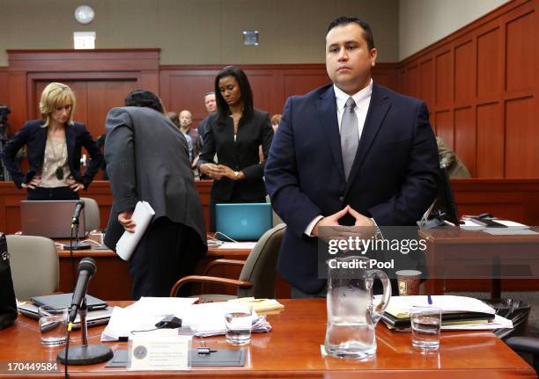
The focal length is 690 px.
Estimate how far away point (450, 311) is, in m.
1.83
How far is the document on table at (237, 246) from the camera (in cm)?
362.3
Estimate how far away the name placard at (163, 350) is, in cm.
145.1
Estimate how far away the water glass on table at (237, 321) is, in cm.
172.3
